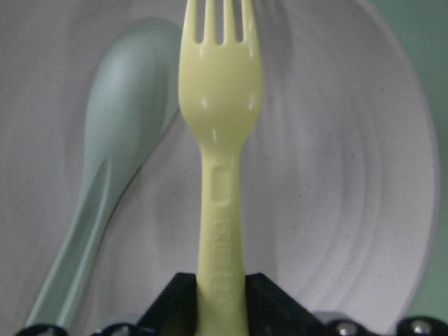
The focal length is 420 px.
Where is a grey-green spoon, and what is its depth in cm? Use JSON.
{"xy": [127, 107], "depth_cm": 16.0}
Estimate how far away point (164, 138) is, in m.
0.17
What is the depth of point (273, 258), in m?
0.18
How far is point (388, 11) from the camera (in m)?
0.17
